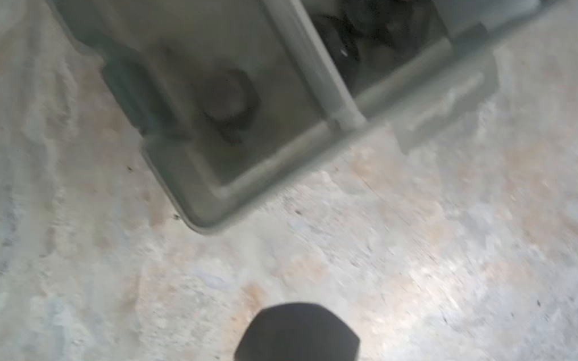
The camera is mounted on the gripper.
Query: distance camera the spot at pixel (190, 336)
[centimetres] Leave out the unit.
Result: 18.8
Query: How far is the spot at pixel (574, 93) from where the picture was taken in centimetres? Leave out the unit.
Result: 18.0
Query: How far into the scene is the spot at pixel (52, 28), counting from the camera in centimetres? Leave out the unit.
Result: 16.8
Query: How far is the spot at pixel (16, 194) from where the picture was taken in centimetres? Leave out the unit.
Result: 17.6
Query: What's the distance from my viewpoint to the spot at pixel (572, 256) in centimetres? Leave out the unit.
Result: 19.0
